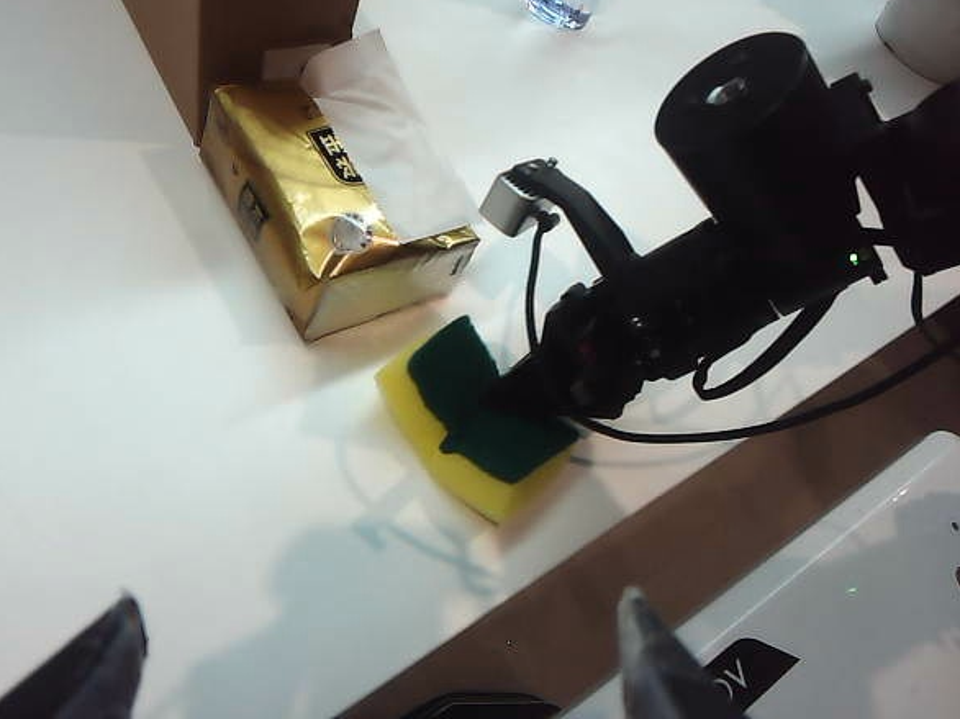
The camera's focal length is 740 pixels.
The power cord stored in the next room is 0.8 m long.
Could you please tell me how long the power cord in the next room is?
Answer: 0.8 m
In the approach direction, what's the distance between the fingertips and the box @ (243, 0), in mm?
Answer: Roughly 337 mm.
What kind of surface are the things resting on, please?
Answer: A white tabletop.
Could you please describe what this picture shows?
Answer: A black robot arm is reaching down to a yellow and green sponge on a white surface, next to a gold pack of tissues, with the tips of another gripper at the bottom edge.
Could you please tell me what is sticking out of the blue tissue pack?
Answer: The pack is gold, not blue; a white tissue.
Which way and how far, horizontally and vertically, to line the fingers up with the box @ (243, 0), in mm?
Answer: Left by 98 mm, then up by 42 mm.
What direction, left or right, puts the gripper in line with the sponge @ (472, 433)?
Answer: Right.
